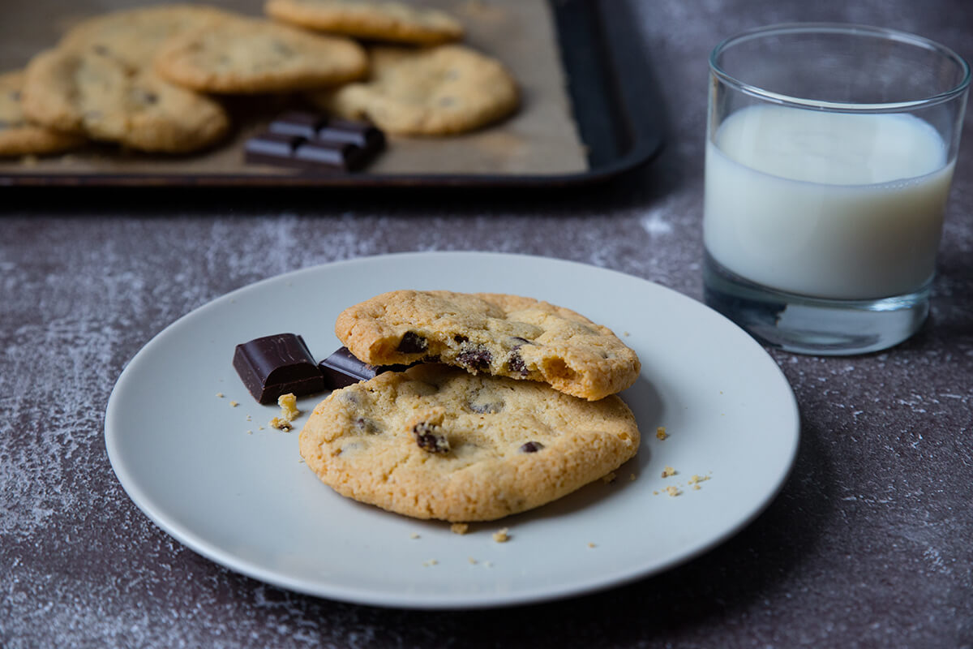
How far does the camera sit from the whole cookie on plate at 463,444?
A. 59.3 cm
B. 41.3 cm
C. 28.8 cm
B.
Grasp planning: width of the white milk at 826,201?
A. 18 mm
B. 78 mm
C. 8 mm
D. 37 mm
B.
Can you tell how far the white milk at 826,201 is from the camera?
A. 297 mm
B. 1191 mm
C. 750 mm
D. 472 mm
D.
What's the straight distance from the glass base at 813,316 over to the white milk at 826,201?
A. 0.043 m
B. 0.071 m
A.
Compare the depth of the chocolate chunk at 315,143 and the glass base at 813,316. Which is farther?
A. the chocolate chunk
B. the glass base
A.
